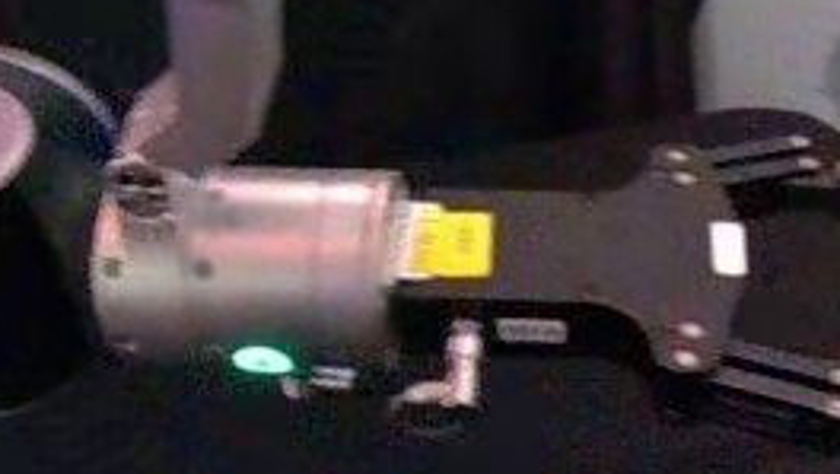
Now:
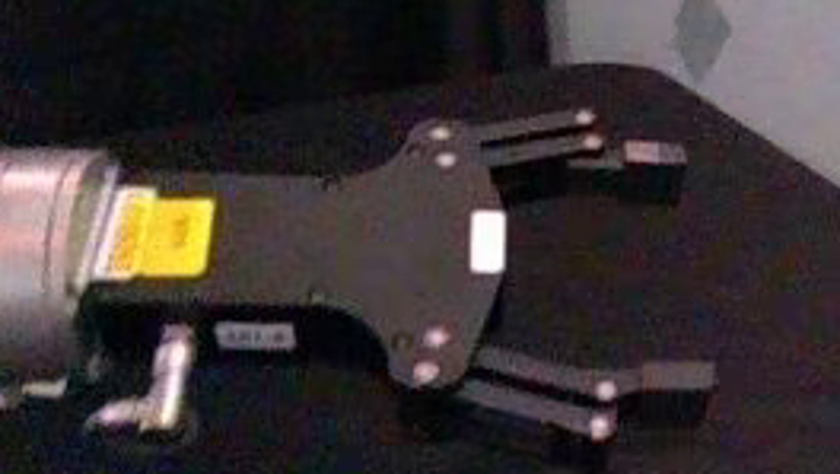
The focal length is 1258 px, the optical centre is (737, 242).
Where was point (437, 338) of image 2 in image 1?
[692, 331]
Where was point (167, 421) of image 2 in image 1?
[465, 400]
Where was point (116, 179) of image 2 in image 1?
[407, 196]
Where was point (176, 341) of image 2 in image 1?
[466, 333]
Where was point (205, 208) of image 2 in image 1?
[485, 220]
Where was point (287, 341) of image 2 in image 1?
[559, 335]
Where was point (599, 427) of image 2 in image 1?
out of view
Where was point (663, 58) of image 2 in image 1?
[813, 103]
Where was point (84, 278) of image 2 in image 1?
[390, 278]
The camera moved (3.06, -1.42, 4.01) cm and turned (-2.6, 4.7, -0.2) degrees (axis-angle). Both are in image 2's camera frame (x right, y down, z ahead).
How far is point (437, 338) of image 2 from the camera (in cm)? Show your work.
Match in image 1: (692, 331)
Lens distortion: small
Without the rotation = (692, 331) rotated by (2.6, -4.7, 0.2) degrees = (588, 274)
Disparity in x = 588 − 437 = 151 px
Pixels from centre = 588 − 737 = -149 px
Depth = (focal length × move right − pixels from centre × move ahead) / disparity = (1258 × 3.06 − (-149) × 4.01) / 151 = (3849.48 − (-597.49)) / 151 = 4446.97 / 151 = 29.5 cm
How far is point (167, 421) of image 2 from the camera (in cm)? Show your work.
Match in image 1: (465, 400)
Lens distortion: small
Without the rotation = (465, 400) rotated by (2.6, -4.7, 0.2) degrees = (356, 344)
Disparity in x = 356 − 167 = 189 px
Pixels from centre = 356 − 737 = -381 px
Depth = (focal length × move right − pixels from centre × move ahead) / disparity = (1258 × 3.06 − (-381) × 4.01) / 189 = (3849.48 − (-1527.81)) / 189 = 5377.29 / 189 = 28.5 cm
